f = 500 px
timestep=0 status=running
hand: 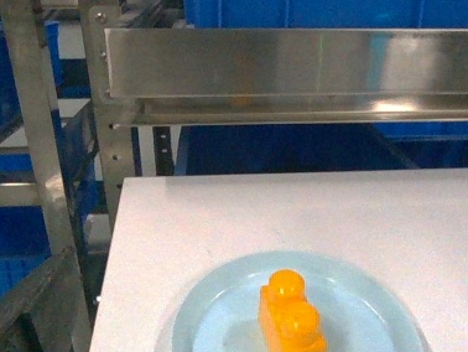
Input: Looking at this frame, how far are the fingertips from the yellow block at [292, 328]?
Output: Something like 24.5 centimeters.
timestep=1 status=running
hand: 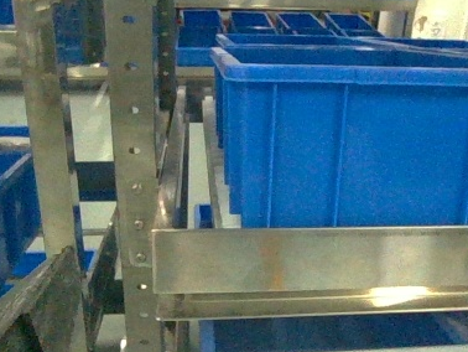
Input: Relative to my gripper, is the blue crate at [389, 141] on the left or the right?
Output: I'd say right.
